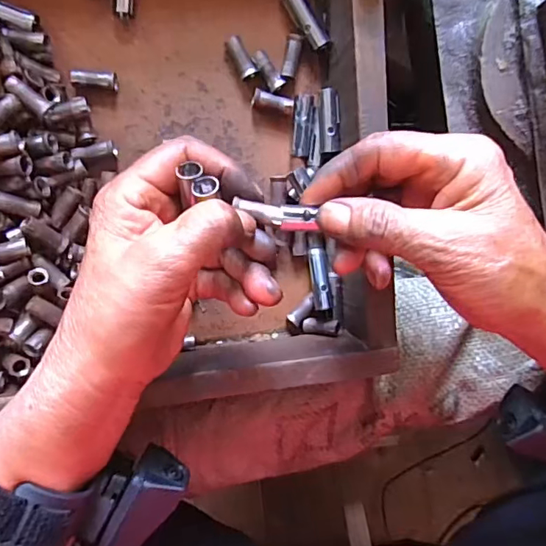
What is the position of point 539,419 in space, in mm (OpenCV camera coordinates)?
(137, 75, 265)

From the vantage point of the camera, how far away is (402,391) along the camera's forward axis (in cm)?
33.2

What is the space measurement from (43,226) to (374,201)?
17.9 centimetres

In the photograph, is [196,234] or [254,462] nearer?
[196,234]

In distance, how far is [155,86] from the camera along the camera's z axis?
0.312m

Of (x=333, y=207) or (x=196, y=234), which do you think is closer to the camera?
(x=196, y=234)

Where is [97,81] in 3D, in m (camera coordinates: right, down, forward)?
(-0.102, -0.111, 0.298)

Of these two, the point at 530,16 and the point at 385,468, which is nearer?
the point at 530,16

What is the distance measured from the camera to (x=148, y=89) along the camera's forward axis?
0.312m

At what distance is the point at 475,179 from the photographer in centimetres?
21.9

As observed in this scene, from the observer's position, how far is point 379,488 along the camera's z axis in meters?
0.785

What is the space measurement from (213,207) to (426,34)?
186 millimetres

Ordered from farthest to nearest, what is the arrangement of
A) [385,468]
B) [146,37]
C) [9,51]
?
[385,468], [146,37], [9,51]

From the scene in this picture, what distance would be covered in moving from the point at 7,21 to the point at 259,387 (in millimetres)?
247

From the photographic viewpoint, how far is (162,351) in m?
0.245

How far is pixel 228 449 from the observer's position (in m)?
0.354

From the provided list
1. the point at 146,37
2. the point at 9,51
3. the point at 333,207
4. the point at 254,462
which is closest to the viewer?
the point at 333,207

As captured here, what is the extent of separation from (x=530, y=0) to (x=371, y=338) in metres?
0.204

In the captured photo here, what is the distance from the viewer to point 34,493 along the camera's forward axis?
0.230 meters

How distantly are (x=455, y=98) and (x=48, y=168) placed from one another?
23.7cm

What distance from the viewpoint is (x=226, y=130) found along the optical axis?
0.322 m

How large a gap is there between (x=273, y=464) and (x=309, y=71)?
0.871 ft

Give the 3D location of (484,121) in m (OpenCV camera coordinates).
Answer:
(0.123, -0.088, 0.299)
